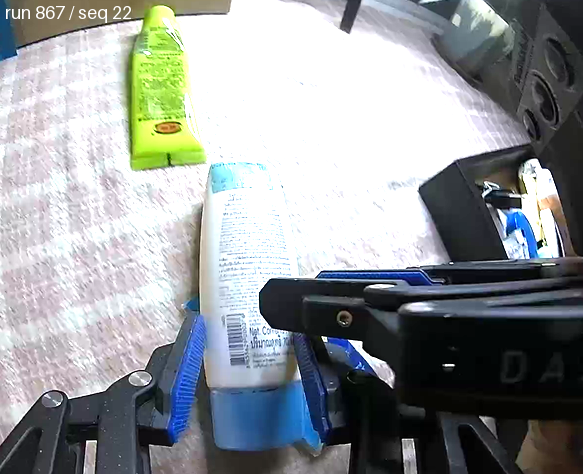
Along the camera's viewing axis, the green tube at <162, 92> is 14.1 centimetres out.
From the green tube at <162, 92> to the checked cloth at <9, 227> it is 10.9 centimetres.
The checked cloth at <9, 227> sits 9.4 centimetres from the camera.
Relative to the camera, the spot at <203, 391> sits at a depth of 11.5 centimetres.
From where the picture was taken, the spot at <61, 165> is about 11.5 centimetres away.
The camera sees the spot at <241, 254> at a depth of 12.4 centimetres.
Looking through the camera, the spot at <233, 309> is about 11.8 centimetres away.
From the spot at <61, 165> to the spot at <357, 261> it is 16.5 centimetres.
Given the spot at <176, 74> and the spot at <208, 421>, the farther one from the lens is the spot at <176, 74>.
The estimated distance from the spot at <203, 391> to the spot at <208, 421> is 1.4 centimetres.
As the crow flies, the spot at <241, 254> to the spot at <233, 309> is 2.3 centimetres.
